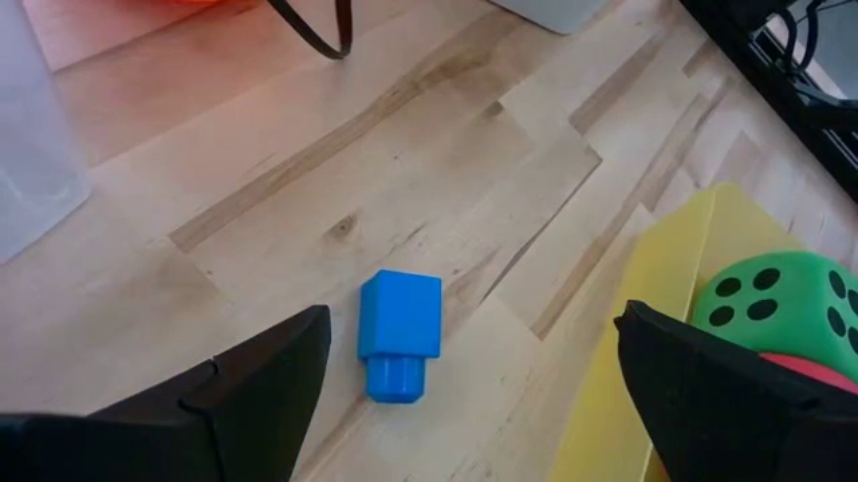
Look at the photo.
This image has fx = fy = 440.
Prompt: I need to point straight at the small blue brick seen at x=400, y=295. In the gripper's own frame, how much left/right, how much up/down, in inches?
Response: It's 1.0 inches to the left and 1.4 inches down.

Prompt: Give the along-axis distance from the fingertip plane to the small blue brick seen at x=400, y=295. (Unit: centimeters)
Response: I'd say 8.5 centimeters.

